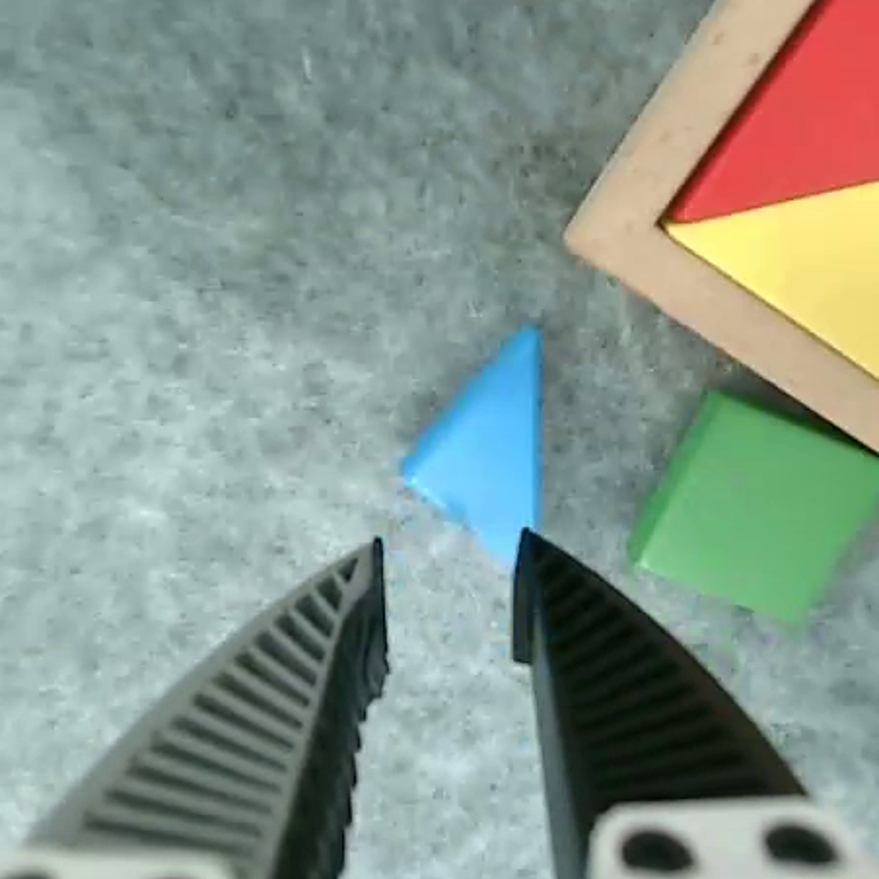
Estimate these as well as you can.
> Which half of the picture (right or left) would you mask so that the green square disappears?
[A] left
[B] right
[B] right
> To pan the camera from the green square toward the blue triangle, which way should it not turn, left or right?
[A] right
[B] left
[A] right
